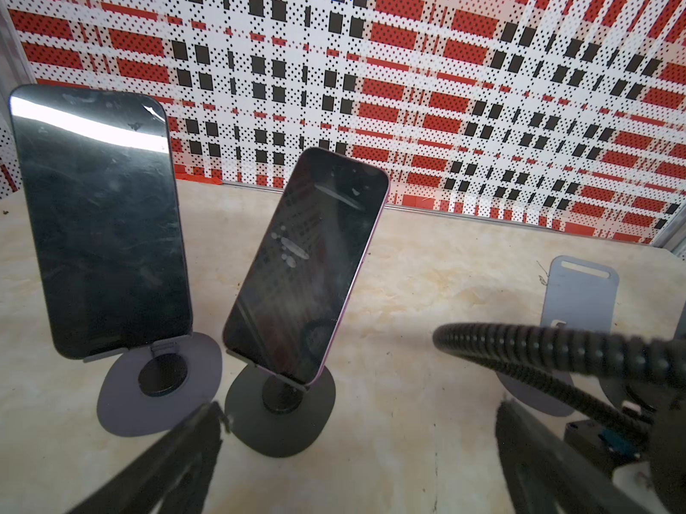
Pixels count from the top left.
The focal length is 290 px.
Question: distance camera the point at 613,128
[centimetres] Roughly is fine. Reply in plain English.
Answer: Along the camera's viewing axis, the point at 613,128 is 49 centimeters out.

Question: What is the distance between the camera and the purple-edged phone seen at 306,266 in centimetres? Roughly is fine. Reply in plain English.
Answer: The range from the camera to the purple-edged phone seen at 306,266 is 20 centimeters.

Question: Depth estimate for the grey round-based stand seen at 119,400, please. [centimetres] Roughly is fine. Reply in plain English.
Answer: Along the camera's viewing axis, the grey round-based stand seen at 119,400 is 23 centimeters out.

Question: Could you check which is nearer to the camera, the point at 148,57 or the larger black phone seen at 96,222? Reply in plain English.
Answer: Checking the point at 148,57 against the larger black phone seen at 96,222, the one with less depth is the larger black phone seen at 96,222.

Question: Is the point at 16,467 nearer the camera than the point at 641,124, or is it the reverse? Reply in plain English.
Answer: Measured from the camera, the closer of the point at 16,467 and the point at 641,124 is the point at 16,467.

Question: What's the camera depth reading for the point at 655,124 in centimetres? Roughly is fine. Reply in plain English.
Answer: The picture puts the point at 655,124 at a depth of 48 centimeters.

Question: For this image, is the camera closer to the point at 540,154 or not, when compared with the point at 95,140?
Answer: nope

